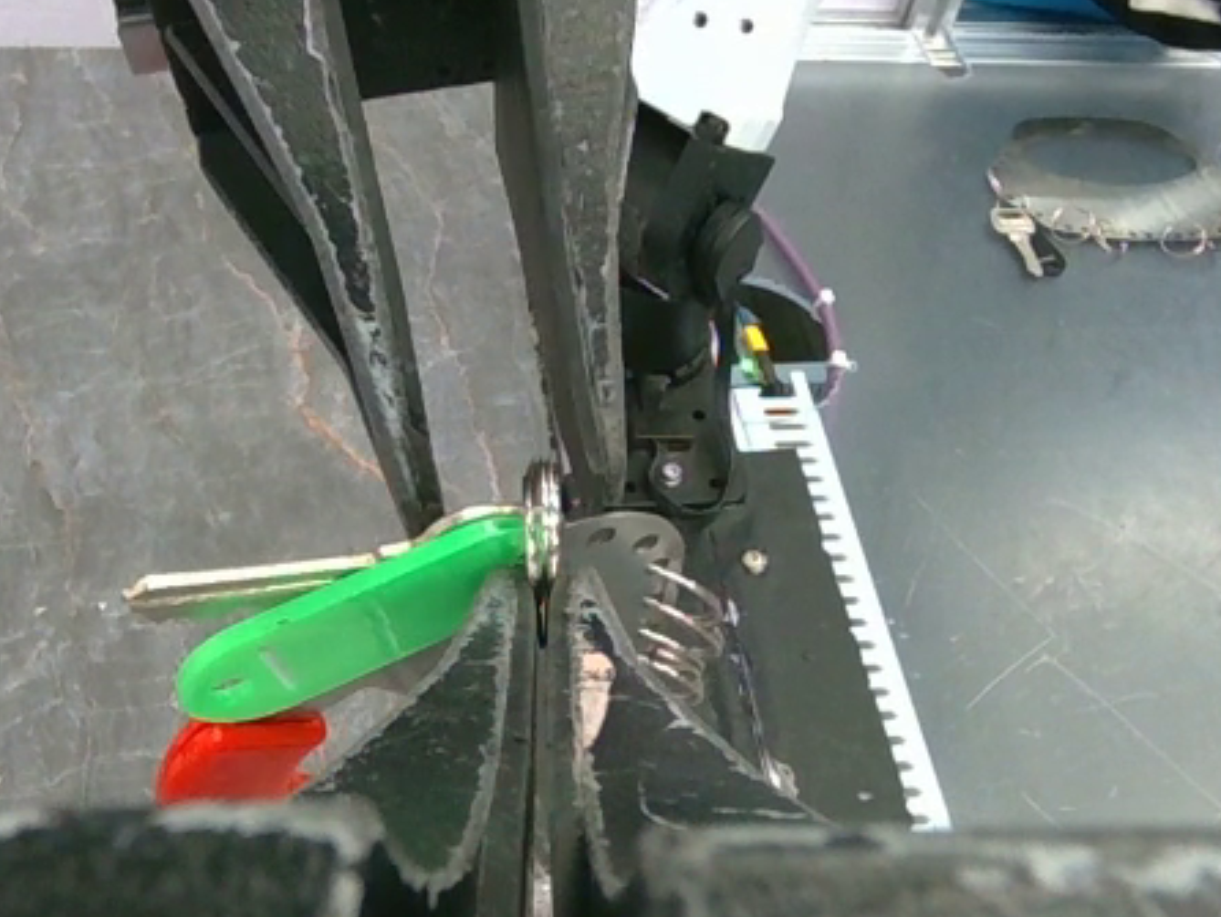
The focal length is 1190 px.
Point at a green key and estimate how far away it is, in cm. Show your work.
Location: (390, 609)
Edge pixels: (337, 577), (379, 670)
Apparent size = √((379 - 337)² + (670 - 577)²) = 102 px
True size ≈ 1.3 cm
Distance = focal length × true size / apparent size = 1190 × 1.3 / 102 = 15.2 cm
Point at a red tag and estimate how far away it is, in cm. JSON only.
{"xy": [228, 765], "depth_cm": 16.3}
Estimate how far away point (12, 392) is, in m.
0.542
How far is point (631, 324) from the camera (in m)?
0.536
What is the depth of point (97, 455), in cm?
52.5
